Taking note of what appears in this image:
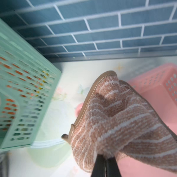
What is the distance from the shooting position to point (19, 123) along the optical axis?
305 millimetres

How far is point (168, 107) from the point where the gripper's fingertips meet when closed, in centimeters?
25.5

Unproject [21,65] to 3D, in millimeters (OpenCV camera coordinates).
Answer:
(-166, -53, 281)

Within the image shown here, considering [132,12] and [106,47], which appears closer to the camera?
[132,12]

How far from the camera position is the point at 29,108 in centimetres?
32.0

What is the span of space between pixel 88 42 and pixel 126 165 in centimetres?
36.4

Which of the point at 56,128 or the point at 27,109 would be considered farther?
the point at 56,128

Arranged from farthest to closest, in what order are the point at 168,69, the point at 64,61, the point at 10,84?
the point at 64,61 > the point at 10,84 > the point at 168,69

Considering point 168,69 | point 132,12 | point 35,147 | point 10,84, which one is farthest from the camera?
point 35,147

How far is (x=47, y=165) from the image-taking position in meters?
0.315

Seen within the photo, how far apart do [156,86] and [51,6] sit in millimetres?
349

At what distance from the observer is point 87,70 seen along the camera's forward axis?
382 millimetres

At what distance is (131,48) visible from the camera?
0.332 meters

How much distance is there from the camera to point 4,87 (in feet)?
0.849

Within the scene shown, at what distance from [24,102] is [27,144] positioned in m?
0.135

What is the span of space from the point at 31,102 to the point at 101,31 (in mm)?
289

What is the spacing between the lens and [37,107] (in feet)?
1.129

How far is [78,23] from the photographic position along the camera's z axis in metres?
0.298

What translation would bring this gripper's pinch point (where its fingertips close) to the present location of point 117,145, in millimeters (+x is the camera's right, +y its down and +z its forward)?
(8, -12, -18)

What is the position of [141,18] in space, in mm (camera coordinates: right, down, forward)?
(136, -166, 241)

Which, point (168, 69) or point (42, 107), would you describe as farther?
point (42, 107)

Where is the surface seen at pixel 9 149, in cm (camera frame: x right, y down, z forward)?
(-20.9, 15.4, 29.7)

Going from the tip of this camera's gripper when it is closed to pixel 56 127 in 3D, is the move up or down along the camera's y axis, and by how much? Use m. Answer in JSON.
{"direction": "down", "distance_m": 0.069}

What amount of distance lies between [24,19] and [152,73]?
0.386m

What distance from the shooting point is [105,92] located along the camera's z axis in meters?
0.140

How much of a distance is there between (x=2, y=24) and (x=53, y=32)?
0.137 m

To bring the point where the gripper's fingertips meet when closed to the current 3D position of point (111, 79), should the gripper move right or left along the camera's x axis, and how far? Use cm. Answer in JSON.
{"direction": "right", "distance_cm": 1.9}
